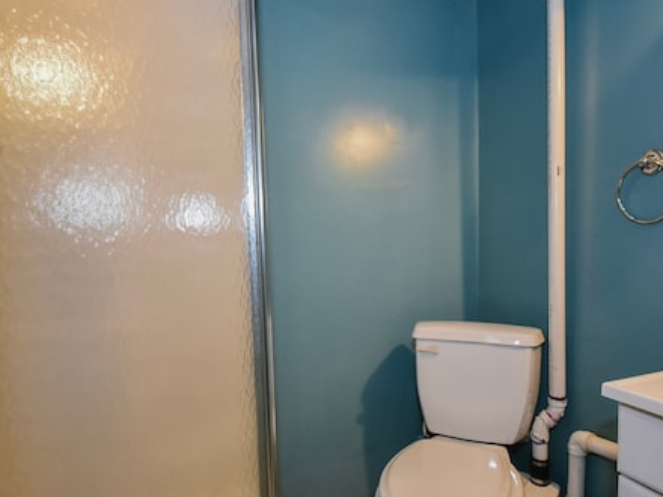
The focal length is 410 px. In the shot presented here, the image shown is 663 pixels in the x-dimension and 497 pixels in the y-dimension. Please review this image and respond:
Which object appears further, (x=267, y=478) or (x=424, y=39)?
(x=424, y=39)

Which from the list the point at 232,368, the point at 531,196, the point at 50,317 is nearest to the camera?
the point at 50,317

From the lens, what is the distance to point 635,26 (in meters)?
1.13

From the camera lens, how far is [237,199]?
1163 mm

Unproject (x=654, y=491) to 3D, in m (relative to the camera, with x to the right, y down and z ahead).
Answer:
(0.59, 0.44, 0.69)

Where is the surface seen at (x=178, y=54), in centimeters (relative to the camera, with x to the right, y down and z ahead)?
(-37, -47, 107)

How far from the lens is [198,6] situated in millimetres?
1111

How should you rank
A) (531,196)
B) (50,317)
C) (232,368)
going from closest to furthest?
1. (50,317)
2. (232,368)
3. (531,196)

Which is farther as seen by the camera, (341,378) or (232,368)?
(341,378)

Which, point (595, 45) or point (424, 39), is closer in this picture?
point (595, 45)

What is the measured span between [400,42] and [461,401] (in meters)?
1.40

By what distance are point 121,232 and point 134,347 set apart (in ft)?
0.88

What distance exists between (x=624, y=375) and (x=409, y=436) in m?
0.89

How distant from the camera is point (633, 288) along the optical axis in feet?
3.70

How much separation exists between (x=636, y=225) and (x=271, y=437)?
121cm

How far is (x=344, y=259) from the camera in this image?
64.5 inches

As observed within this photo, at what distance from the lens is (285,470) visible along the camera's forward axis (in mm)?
1568

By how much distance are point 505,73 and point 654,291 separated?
981mm

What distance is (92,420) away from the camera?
93 centimetres

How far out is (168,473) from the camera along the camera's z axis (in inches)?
39.7

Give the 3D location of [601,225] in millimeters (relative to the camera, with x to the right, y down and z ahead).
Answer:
(831, -70, 1222)

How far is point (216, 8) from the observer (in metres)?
1.14

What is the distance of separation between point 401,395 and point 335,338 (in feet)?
1.28
